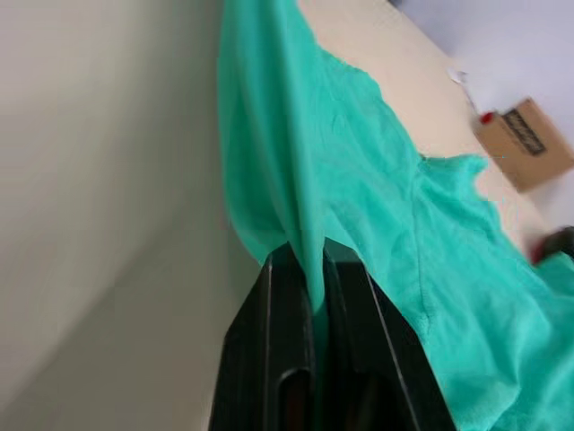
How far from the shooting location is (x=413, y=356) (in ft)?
0.202

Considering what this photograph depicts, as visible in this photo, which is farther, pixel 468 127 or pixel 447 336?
pixel 468 127

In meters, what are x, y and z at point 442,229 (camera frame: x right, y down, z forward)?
(0.134, 0.014, 0.303)

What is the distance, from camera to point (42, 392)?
0.279 feet

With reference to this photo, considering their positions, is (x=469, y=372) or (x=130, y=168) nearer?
(x=130, y=168)

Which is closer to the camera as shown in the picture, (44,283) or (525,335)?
(44,283)

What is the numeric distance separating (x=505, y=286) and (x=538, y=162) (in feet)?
1.340

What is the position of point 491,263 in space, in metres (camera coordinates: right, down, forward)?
(0.186, 0.046, 0.317)

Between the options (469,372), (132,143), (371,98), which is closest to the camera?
(132,143)

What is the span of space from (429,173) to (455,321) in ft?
0.562

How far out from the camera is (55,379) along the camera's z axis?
0.088m

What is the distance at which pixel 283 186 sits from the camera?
0.270 feet

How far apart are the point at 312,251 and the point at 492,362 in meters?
0.220

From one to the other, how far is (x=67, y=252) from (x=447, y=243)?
278 millimetres

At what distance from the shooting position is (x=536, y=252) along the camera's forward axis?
464 mm

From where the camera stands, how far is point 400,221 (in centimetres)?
24.5

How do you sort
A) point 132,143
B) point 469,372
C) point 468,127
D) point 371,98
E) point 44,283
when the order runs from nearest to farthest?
point 44,283, point 132,143, point 469,372, point 371,98, point 468,127

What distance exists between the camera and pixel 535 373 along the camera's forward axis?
0.827 ft

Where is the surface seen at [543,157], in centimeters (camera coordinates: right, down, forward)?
(43.2, -9.3, 58.3)

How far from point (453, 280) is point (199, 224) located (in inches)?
8.18

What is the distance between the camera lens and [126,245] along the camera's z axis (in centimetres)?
11.7

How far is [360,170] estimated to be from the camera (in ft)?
0.830
